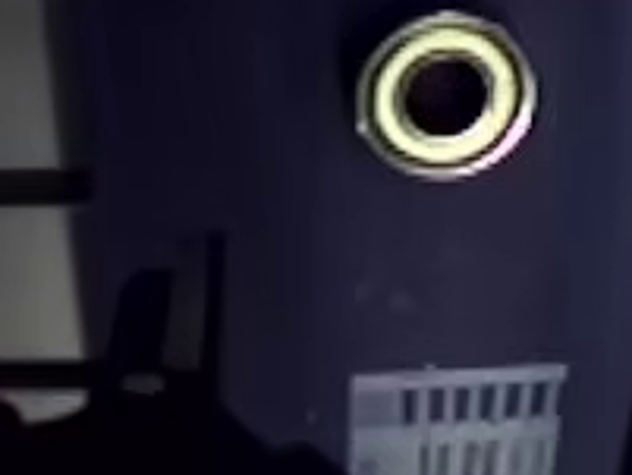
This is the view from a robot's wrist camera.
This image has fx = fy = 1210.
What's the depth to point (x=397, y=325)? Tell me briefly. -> Point (x=397, y=325) lies at roughly 26.5cm from the camera.
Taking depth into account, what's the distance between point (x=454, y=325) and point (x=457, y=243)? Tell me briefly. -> The actual distance between point (x=454, y=325) and point (x=457, y=243) is close to 2.1cm.
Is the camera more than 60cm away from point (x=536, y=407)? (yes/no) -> No
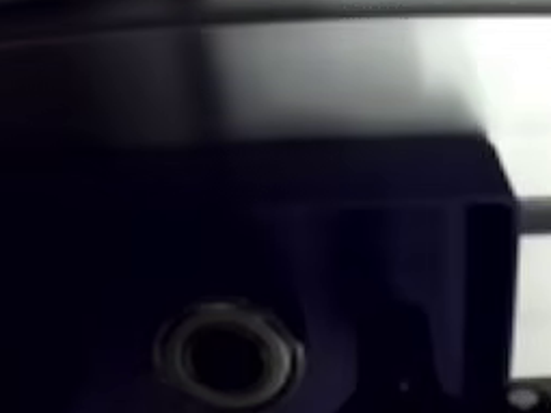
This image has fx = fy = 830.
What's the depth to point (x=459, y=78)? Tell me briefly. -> Point (x=459, y=78) lies at roughly 16.3cm from the camera.
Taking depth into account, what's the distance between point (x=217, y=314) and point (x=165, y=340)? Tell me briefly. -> The actual distance between point (x=217, y=314) and point (x=165, y=340) is close to 1.3cm.
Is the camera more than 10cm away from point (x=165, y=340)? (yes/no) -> Yes
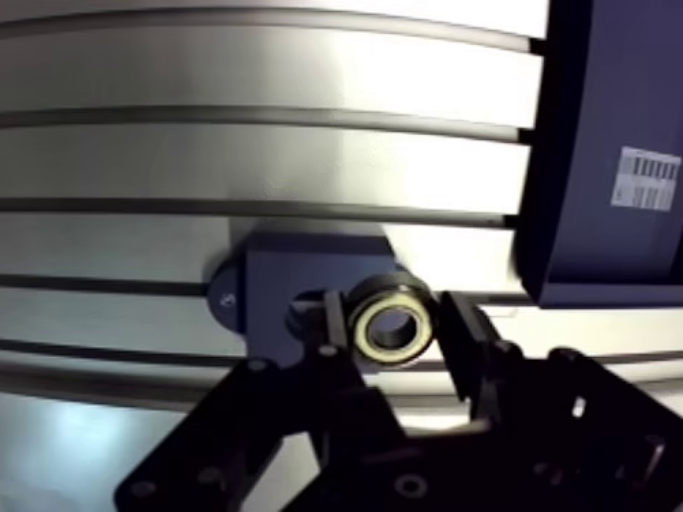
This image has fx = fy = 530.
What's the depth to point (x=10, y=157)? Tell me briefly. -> Point (x=10, y=157) lies at roughly 24.2cm from the camera.
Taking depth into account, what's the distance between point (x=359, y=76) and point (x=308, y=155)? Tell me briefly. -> The actual distance between point (x=359, y=76) and point (x=308, y=155) is close to 4.8cm.
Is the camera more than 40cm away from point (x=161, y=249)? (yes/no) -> No
